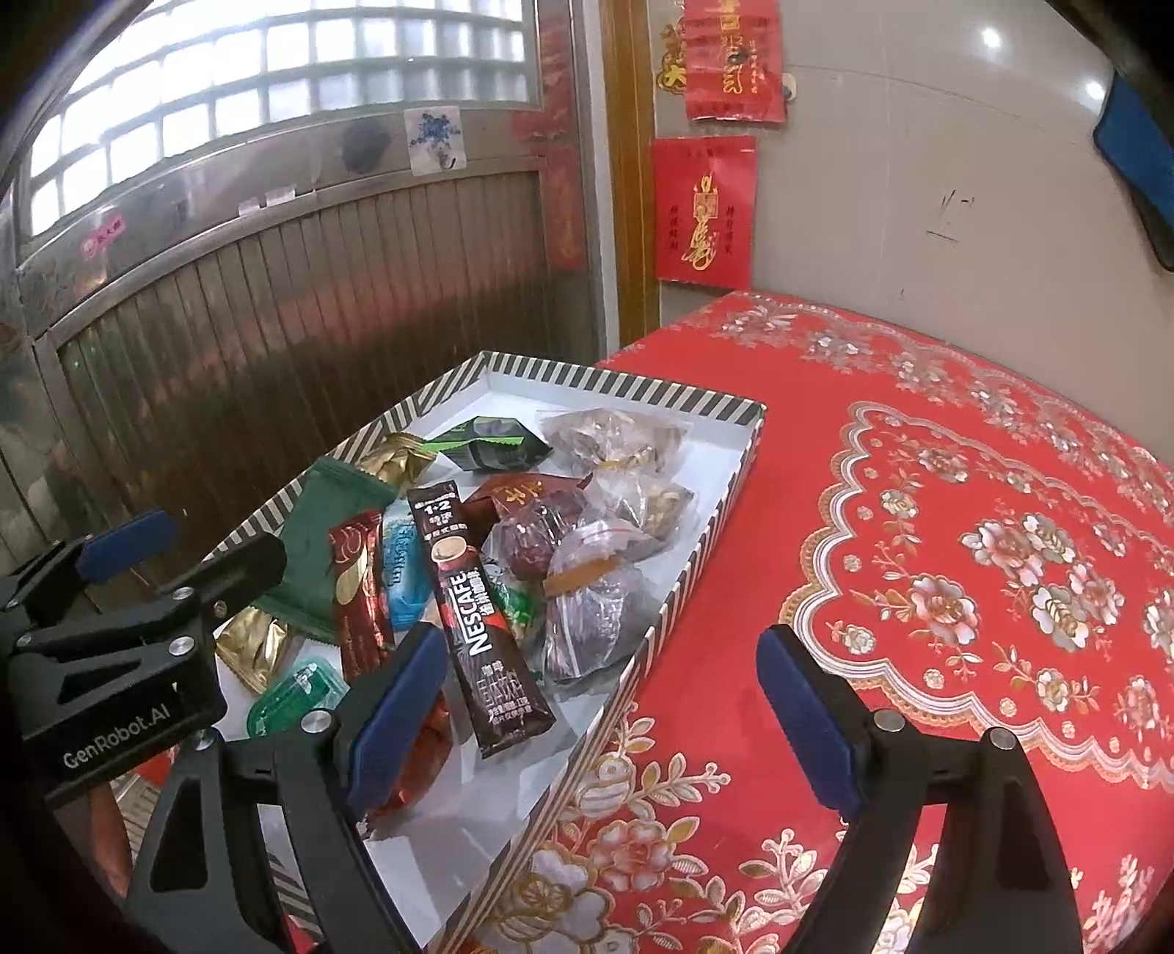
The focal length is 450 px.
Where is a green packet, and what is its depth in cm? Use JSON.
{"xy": [483, 442], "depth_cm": 23.7}
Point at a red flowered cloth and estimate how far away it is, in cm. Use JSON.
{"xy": [960, 541], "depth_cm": 21.0}
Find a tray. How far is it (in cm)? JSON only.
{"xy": [450, 856], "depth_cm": 11.6}
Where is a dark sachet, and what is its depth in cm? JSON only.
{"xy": [507, 707], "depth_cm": 13.2}
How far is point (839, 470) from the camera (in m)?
0.267
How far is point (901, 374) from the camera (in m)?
0.384
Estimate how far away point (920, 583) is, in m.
0.192
